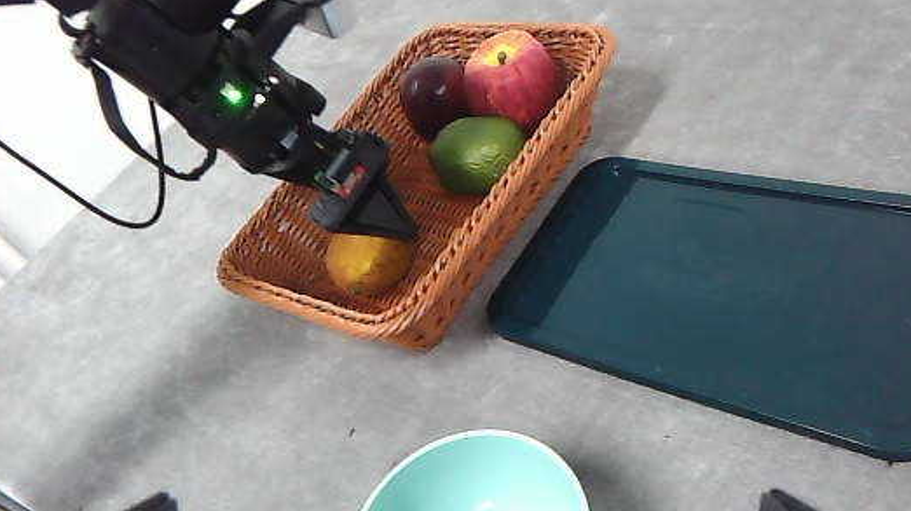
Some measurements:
[request] Give me the width of the yellowish fruit near (x=369, y=260), please. I need it in inches. Leave out the unit.
[reply] 2.3
[request] How much distance separates the camera from the yellowish fruit near (x=369, y=260) in inches? Leave out the unit.
[reply] 20.9
[request] Which is closer to the camera if you compare the desk near (x=768, y=16) and the plate near (x=751, y=304)?
[reply] plate
